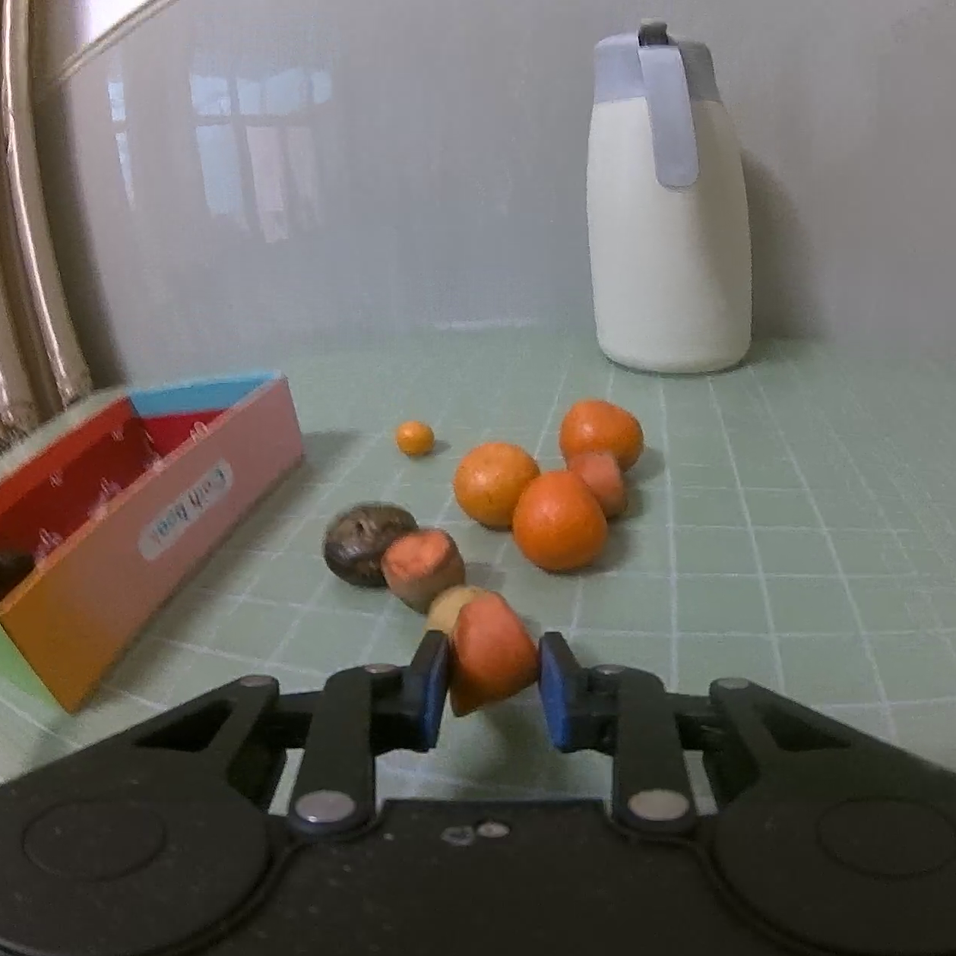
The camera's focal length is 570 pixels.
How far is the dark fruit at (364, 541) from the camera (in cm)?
25.0
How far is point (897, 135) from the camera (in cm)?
33.8
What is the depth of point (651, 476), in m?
0.289
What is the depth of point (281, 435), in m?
0.337
